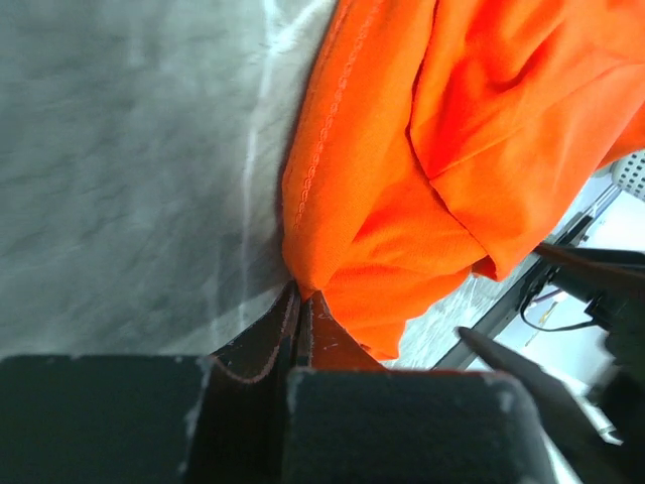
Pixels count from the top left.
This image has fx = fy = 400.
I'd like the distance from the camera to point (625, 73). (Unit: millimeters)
Approximately 152 mm.
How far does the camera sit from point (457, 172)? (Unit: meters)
Roughly 0.149 m.
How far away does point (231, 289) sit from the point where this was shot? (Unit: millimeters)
Its depth is about 139 mm.
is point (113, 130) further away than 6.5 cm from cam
yep
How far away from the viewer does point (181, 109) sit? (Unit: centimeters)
The camera is 9.4 cm from point (181, 109).
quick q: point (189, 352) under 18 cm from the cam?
yep
